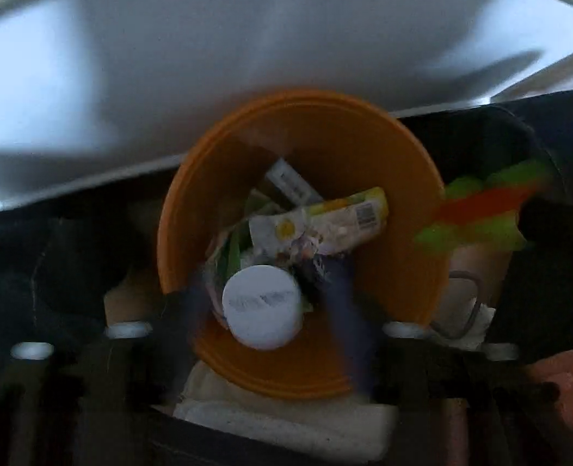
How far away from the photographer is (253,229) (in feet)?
0.98

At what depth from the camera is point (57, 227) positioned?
226 mm

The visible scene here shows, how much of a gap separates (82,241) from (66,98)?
0.425ft

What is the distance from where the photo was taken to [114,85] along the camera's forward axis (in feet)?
0.57

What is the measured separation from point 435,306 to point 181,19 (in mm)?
272

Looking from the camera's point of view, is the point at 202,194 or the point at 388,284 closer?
the point at 202,194

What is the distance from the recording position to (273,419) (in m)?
0.23

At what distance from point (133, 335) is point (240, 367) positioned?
0.561 feet

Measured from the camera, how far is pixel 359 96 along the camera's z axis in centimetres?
33.9

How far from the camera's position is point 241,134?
250 millimetres

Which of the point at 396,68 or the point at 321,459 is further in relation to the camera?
the point at 396,68

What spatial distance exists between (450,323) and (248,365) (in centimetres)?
19.4

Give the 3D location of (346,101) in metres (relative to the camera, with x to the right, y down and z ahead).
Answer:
(0.048, -0.102, 0.245)

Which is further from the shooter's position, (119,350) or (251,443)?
(251,443)

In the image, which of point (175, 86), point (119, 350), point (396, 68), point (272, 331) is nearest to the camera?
point (119, 350)

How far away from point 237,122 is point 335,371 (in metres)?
0.21

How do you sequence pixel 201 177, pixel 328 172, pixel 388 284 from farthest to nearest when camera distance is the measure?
1. pixel 328 172
2. pixel 388 284
3. pixel 201 177

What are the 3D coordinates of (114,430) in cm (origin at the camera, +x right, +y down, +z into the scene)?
(-3.1, 3.9, 4.9)

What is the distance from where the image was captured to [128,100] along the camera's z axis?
7.99 inches

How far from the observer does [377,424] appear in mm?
233

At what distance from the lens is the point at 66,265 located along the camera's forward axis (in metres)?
0.22

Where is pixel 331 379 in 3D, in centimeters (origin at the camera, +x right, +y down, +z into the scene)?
(3.7, 11.9, 25.2)

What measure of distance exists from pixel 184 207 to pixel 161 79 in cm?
9.1
